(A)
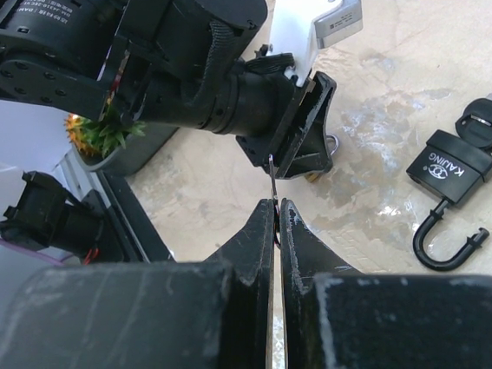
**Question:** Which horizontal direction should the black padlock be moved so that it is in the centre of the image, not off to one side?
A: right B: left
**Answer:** B: left

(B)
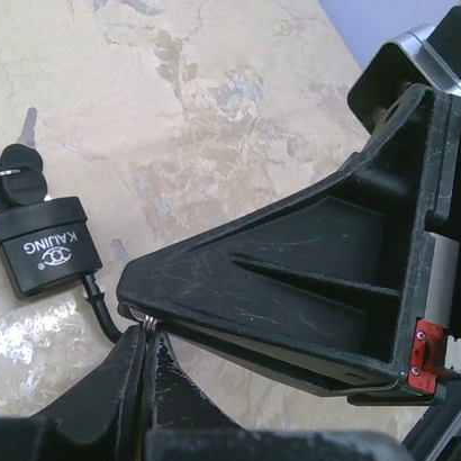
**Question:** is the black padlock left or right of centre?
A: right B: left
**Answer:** B: left

